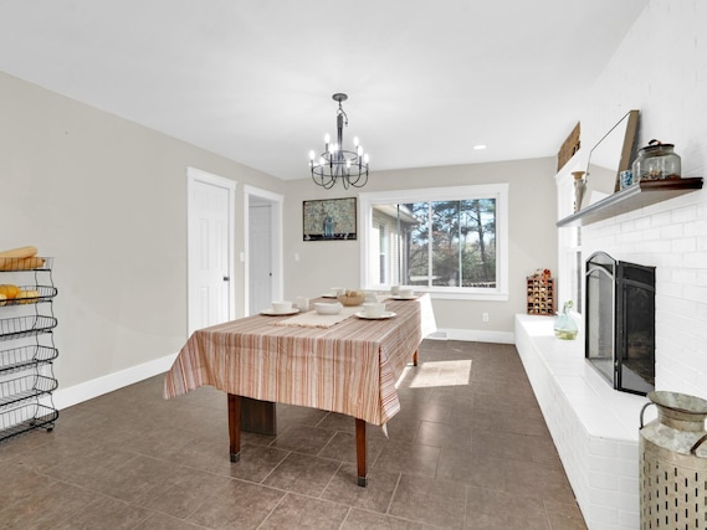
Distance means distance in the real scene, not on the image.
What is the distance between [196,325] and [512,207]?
4124mm

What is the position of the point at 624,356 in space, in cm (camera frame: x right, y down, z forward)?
(152, 51, 223)

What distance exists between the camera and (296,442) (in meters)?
2.43

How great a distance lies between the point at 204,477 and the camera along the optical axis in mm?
2034

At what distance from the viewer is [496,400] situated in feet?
10.3

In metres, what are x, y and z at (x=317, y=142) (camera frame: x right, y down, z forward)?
(-0.40, -1.36, 4.28)

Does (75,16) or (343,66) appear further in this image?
(343,66)

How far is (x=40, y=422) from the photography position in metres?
2.70

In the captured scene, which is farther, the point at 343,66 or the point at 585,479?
the point at 343,66

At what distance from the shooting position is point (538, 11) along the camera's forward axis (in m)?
2.08

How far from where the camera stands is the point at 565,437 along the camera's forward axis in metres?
2.07

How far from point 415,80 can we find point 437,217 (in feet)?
9.47

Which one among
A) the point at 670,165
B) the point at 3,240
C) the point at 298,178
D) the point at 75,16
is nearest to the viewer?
the point at 670,165

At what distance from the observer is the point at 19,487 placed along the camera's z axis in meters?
1.94

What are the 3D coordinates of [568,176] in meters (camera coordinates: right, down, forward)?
(2.31, -0.95, 4.27)

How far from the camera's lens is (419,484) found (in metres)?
1.98

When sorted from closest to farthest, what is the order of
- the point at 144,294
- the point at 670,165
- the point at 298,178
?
the point at 670,165, the point at 144,294, the point at 298,178

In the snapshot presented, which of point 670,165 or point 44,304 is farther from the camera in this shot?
point 44,304

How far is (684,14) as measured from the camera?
172cm

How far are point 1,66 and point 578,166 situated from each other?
4.61 meters

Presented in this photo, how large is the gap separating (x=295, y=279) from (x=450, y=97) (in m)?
3.80

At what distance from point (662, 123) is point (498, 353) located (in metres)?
3.20

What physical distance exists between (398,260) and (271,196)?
2121 millimetres
